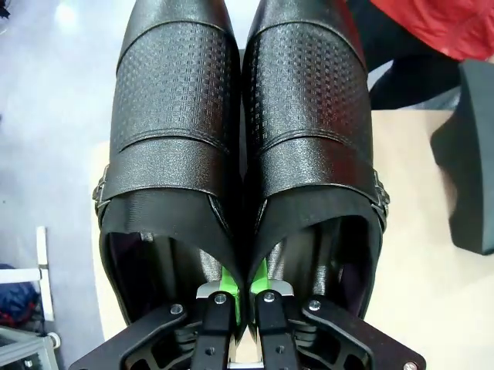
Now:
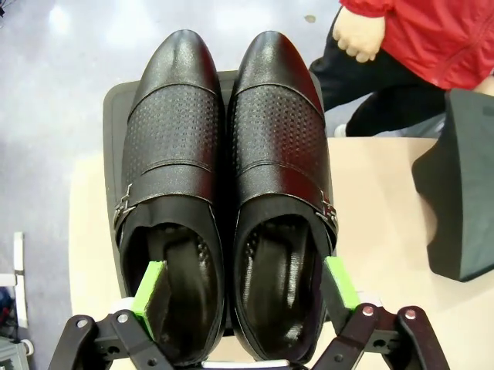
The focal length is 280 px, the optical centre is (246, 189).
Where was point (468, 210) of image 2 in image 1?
[488, 182]
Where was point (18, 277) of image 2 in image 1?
[43, 271]
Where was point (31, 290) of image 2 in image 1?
[56, 284]
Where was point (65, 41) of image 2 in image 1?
[74, 36]
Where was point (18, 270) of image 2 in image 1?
[42, 264]
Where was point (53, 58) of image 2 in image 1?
[63, 54]
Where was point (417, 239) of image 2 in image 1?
[439, 212]
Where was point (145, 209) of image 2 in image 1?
moved
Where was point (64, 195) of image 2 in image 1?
[84, 187]
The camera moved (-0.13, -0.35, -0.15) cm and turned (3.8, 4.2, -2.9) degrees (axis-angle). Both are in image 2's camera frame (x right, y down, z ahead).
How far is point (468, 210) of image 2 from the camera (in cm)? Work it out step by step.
Match in image 1: (488, 182)
Lens distortion: too large to triangulate
Depth ≈ 27.1 cm
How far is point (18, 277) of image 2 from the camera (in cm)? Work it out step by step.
Match in image 1: (43, 271)
Lens distortion: too large to triangulate
Depth ≈ 107.9 cm
